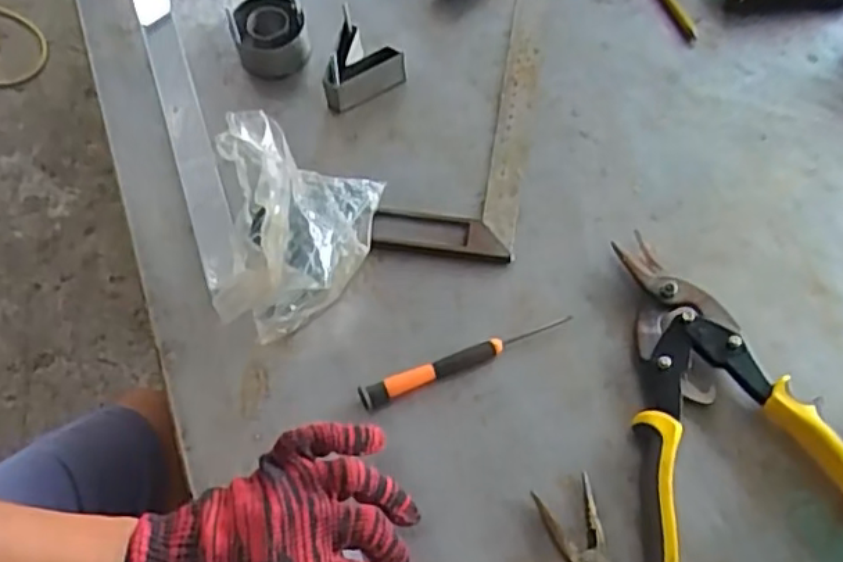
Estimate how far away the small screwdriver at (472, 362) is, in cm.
49.5
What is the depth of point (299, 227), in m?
0.448
